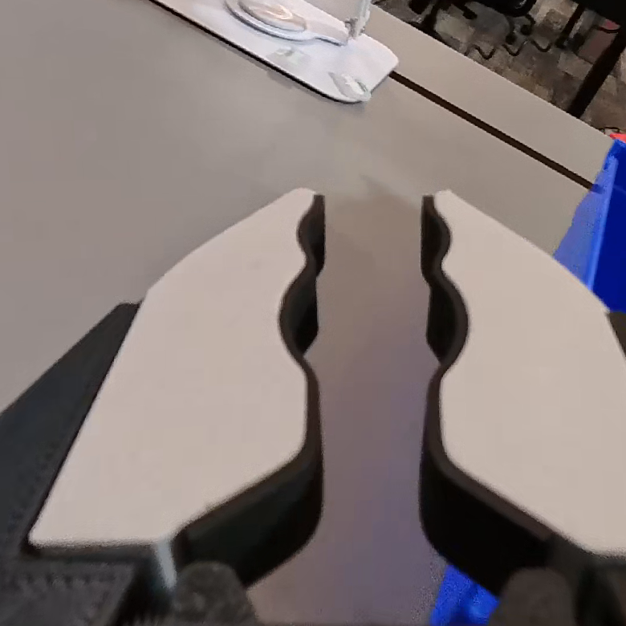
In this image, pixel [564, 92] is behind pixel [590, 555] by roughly 307.0 cm.
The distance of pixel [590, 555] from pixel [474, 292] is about 4.3 cm.
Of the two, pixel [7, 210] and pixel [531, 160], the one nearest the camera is pixel [7, 210].
